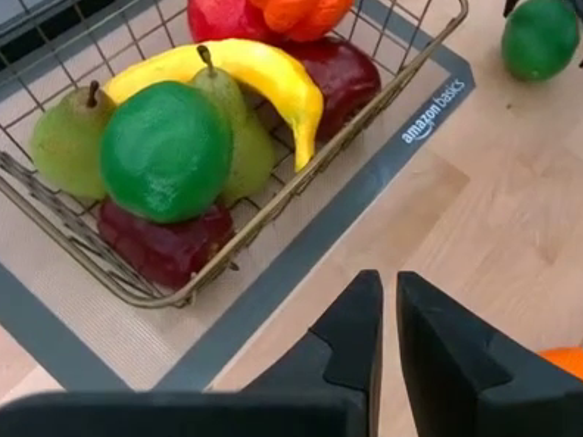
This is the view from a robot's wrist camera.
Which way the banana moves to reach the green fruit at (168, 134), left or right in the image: left.
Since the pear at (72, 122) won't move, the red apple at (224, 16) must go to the left in the image to meet it.
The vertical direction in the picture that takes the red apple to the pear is down.
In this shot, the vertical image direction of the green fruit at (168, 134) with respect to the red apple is down.
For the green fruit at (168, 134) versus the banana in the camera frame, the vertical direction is down.
